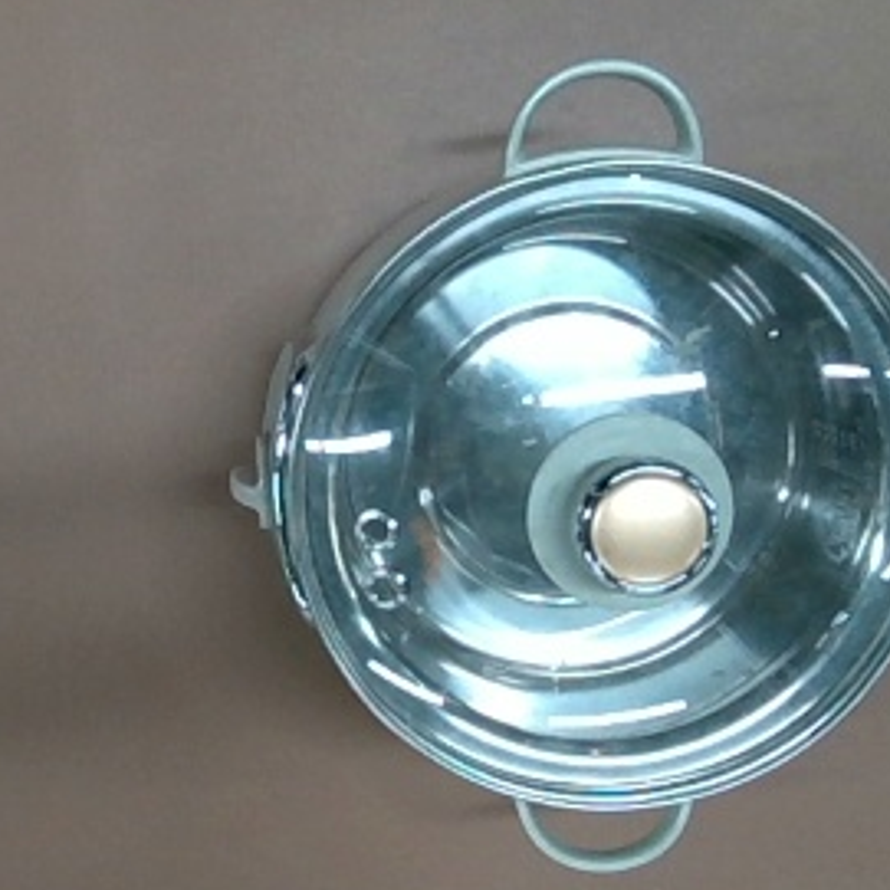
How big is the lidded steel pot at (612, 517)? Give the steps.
Physical size ≈ 24.3 cm
Edge pixels: (375, 713), (846, 242)
Apparent size = √((846 − 375)² + (713 − 242)²) = 666 px
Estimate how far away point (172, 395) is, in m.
0.596
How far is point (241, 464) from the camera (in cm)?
60.0
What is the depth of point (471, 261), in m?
0.520
